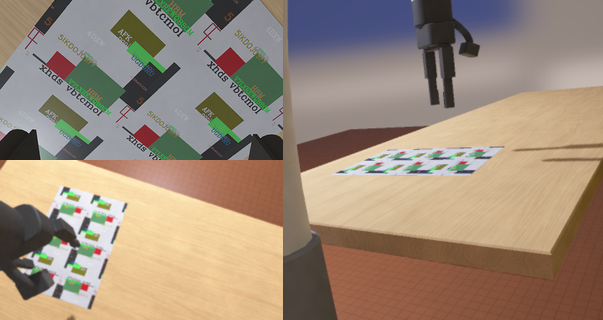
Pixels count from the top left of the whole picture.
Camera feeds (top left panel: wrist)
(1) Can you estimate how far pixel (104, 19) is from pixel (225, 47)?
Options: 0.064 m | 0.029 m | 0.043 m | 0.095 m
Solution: 0.095 m
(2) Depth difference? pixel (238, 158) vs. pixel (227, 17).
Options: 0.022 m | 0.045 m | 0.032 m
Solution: 0.045 m
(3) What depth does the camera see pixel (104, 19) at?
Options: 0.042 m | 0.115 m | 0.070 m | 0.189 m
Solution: 0.189 m
